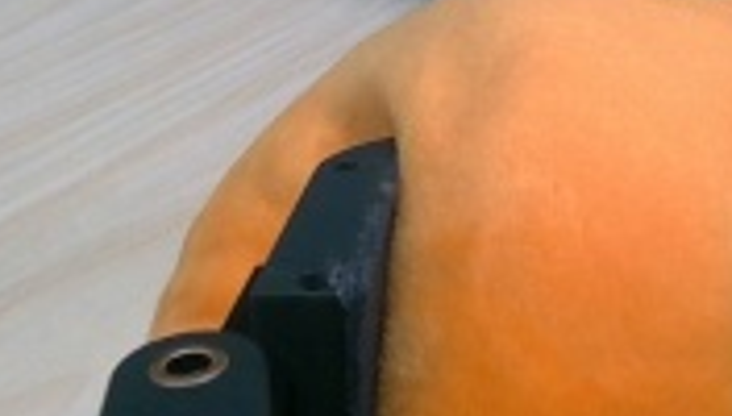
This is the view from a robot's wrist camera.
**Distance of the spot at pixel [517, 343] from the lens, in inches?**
Roughly 3 in

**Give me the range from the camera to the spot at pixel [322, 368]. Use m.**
Roughly 0.07 m

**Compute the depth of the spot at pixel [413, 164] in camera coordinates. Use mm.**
Roughly 91 mm

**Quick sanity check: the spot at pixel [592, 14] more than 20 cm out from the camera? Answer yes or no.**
No

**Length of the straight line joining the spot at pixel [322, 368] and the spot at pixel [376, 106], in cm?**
Roughly 4 cm

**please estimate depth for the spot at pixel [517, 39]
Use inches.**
Roughly 4 in

